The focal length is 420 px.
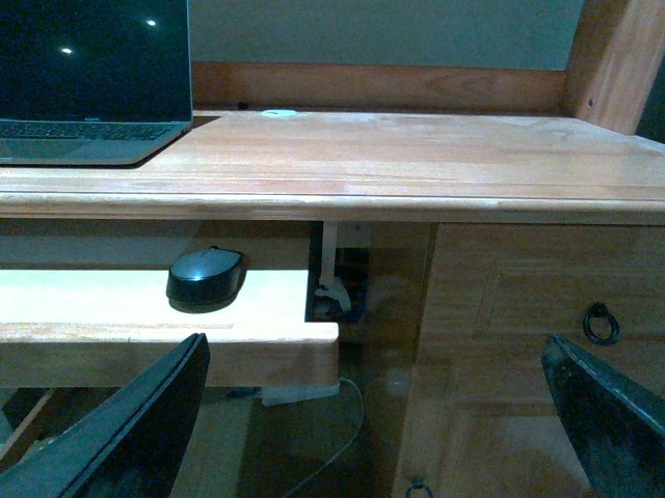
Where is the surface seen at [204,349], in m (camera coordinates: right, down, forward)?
(-0.033, 0.025, 0.106)

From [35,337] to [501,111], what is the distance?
0.796 metres

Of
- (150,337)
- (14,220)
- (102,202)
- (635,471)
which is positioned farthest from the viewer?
(14,220)

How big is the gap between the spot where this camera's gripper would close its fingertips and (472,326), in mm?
382

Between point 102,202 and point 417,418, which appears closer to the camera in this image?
point 102,202

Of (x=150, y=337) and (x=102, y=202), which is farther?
(x=102, y=202)

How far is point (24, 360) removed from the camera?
0.864 ft

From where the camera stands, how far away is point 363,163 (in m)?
0.444

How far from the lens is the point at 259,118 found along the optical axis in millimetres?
648

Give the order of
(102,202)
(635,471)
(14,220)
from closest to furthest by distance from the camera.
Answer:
(635,471) → (102,202) → (14,220)

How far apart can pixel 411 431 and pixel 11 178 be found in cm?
51.6

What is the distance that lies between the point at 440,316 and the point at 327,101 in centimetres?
52.8

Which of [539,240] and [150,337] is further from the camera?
[539,240]

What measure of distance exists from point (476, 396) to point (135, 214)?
443 mm

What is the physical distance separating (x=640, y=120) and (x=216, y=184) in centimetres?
62.8

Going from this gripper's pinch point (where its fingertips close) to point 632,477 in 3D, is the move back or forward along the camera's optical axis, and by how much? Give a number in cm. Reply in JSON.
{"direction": "back", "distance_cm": 2.6}

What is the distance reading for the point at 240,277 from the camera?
0.393 metres

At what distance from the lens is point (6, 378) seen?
0.873 ft

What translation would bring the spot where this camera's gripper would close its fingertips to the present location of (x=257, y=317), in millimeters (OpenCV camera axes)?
(-70, 30, 241)

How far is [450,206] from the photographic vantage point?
36.1 centimetres

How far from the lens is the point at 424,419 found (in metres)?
0.519

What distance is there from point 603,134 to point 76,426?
27.14 inches

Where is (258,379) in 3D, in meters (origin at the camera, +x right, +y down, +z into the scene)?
(-0.051, 0.085, 0.281)

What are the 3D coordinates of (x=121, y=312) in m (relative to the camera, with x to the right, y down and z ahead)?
(-0.177, 0.049, 0.344)

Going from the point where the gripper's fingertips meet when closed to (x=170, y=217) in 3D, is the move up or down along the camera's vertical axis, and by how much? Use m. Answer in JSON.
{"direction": "up", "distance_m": 0.053}

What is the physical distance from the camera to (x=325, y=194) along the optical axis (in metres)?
0.360

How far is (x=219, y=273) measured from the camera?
35.4 cm
